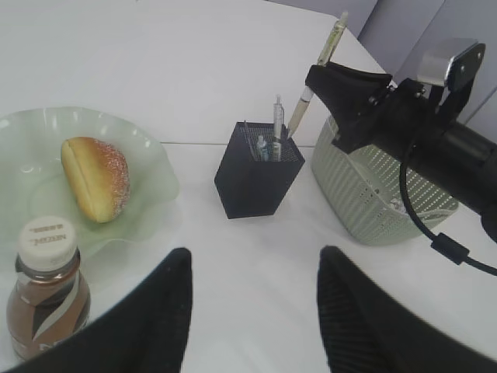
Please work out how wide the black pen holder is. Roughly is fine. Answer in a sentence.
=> The black pen holder measures 10 centimeters across.
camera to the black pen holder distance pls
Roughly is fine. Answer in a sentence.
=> From the lens, the black pen holder is about 46 centimeters away.
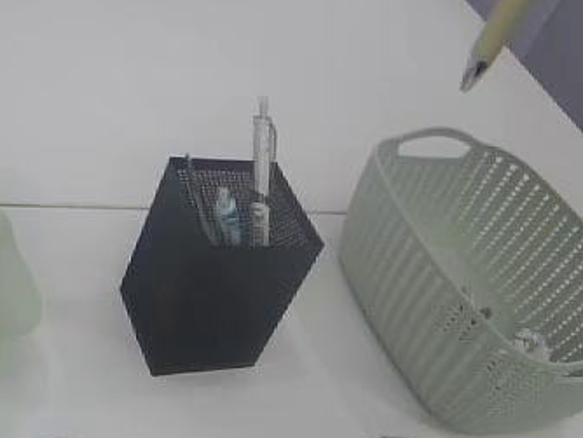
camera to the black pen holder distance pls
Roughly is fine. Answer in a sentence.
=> From the lens, the black pen holder is about 46 centimeters away.
